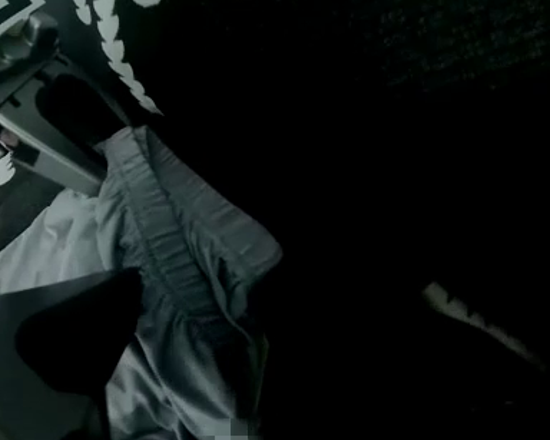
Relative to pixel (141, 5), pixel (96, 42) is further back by 39 mm.
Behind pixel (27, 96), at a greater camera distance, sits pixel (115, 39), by 31 mm.
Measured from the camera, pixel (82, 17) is 87 mm away.
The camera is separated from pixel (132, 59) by 102 mm.
